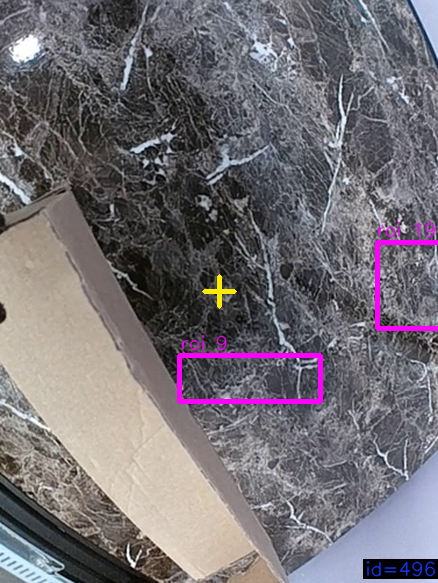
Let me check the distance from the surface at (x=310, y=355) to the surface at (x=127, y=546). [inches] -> about 13.1 inches
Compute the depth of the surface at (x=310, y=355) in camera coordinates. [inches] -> about 17.4 inches
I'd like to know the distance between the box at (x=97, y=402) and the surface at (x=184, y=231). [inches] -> about 8.3 inches
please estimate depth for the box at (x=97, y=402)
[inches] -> about 6.6 inches
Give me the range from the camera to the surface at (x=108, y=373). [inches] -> about 6.5 inches
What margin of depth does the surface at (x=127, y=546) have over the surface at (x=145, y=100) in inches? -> about 4.8 inches
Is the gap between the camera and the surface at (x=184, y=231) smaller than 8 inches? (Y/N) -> N
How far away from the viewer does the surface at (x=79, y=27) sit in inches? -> about 10.6 inches
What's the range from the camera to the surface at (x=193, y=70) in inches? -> about 12.3 inches
